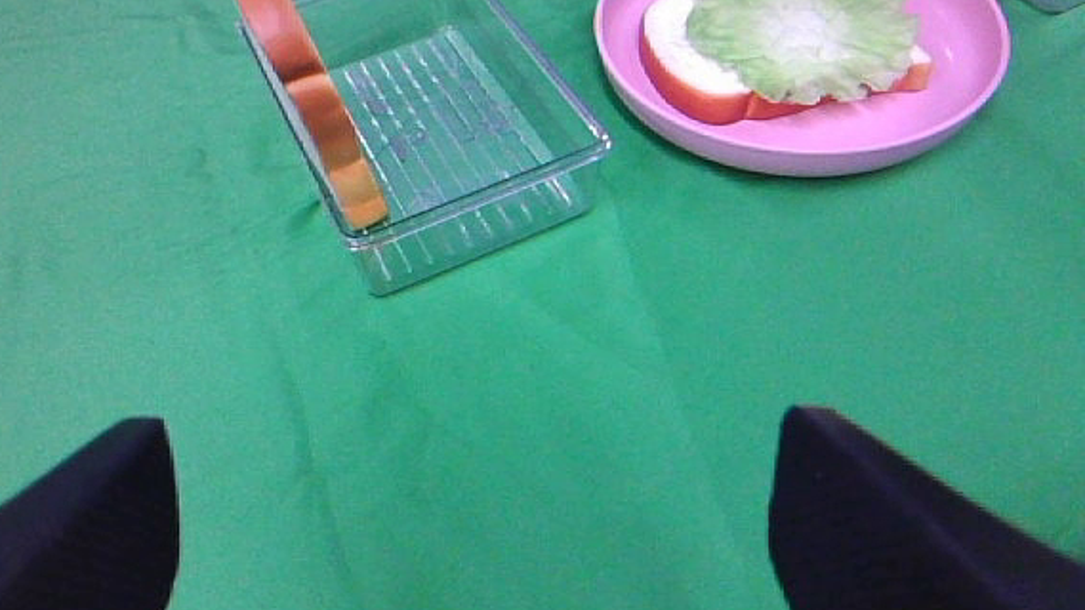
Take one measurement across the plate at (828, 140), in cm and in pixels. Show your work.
Physical size: about 20.6 cm
Opposite edges: (597, 41), (1009, 41)
Size in pixels = 1009 - 597 = 412 px
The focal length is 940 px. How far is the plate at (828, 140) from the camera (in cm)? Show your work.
Distance = focal length * physical size / size in pixels = 940 * 20.6 / 412 = 47.0 cm
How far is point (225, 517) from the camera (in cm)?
38.1
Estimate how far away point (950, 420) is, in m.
0.383
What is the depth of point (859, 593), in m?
0.099
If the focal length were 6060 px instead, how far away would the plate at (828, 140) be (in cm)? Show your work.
Distance = focal length * physical size / size in pixels = 6060 * 20.6 / 412 = 303.0 cm
